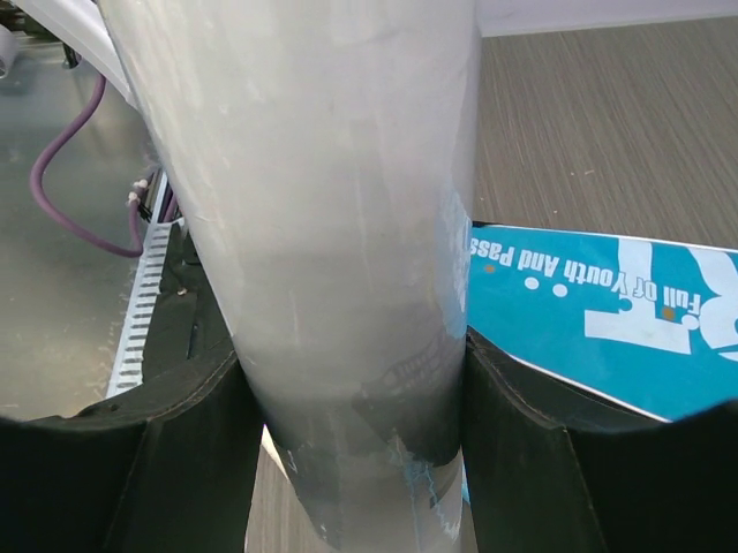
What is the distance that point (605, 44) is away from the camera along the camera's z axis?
0.572 metres

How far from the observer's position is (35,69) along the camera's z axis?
63.0cm

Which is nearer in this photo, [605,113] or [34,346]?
[34,346]

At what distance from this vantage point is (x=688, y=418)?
43mm

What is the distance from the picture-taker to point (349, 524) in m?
0.127

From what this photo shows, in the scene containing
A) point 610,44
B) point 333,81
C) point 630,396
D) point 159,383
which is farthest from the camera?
point 610,44

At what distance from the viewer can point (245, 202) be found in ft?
0.231

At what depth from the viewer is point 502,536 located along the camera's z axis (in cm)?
9.5

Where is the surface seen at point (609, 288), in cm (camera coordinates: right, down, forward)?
(20.2, 1.1, 38.0)

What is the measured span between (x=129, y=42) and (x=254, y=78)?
0.021m

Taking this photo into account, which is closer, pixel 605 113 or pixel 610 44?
pixel 605 113

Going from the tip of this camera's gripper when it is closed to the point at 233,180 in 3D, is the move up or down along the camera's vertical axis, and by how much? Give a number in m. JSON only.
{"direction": "up", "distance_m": 0.033}

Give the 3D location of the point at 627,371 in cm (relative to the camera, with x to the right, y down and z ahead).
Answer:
(19.9, 7.4, 34.7)

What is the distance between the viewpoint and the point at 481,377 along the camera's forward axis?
4.30 inches

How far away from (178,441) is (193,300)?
36.9 cm

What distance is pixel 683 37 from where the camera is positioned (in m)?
0.568

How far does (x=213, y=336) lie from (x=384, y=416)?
0.337m

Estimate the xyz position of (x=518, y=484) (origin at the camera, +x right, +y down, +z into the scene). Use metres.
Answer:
(0.028, 0.039, 0.085)

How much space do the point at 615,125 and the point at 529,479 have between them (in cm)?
53.0

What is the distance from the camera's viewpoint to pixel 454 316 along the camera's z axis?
97 millimetres

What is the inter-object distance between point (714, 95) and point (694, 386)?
1.220ft

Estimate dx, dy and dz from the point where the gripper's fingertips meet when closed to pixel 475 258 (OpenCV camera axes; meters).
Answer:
(0.096, -0.034, 0.253)

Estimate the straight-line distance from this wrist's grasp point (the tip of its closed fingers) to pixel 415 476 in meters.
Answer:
0.050

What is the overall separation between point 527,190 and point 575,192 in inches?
1.90

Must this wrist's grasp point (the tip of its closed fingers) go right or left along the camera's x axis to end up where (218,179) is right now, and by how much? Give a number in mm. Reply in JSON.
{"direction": "left", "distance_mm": 21}

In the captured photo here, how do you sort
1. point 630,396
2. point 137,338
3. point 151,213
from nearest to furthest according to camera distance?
point 630,396 → point 137,338 → point 151,213

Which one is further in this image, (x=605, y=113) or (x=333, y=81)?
(x=605, y=113)
